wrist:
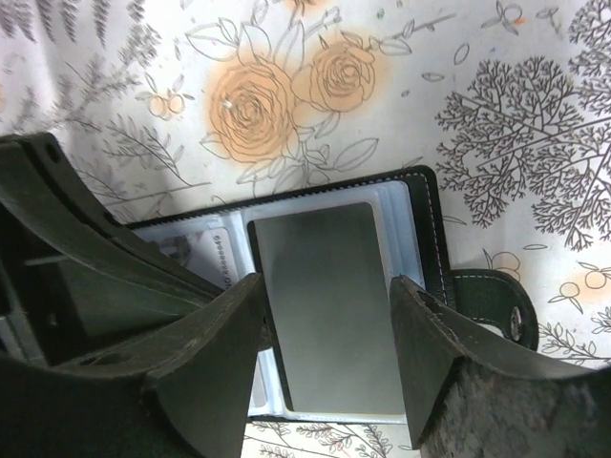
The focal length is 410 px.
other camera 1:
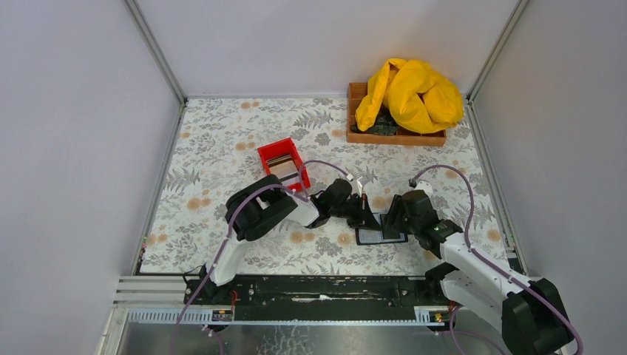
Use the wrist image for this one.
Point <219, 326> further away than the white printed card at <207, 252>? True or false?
false
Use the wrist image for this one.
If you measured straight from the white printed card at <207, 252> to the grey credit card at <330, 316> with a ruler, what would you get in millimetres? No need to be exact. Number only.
62
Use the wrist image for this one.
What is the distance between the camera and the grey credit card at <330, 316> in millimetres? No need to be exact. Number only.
174
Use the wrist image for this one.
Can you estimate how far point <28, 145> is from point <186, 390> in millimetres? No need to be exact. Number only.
122
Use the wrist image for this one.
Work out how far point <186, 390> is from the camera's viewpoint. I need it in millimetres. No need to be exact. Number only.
73
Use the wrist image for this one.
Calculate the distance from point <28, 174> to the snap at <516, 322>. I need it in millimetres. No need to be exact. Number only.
177
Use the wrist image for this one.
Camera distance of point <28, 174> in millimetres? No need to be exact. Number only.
140
